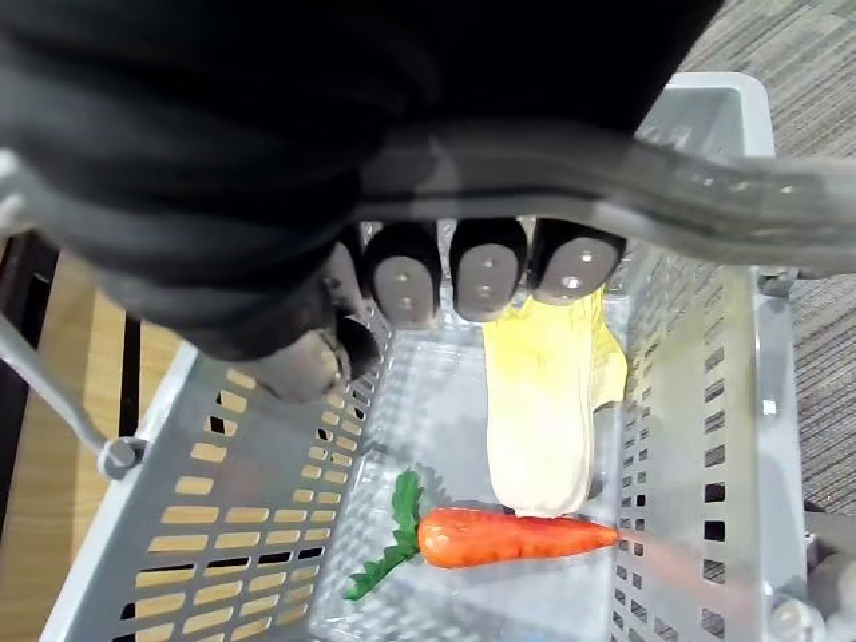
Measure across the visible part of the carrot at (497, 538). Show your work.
Physical span: about 13.7 cm
Opposite edges: (417, 538), (617, 538)
Span in pixels = 617 - 417 = 200 px
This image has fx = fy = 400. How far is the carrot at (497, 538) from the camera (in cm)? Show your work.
Distance from the camera = focal length * physical span / span in pixels = 400 * 13.7 / 200 = 27.4 cm
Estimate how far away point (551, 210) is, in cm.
7.4
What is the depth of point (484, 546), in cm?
27.9
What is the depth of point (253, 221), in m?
0.060
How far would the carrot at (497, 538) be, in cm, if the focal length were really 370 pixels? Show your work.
Distance from the camera = focal length * physical span / span in pixels = 370 * 13.7 / 200 = 25.3 cm
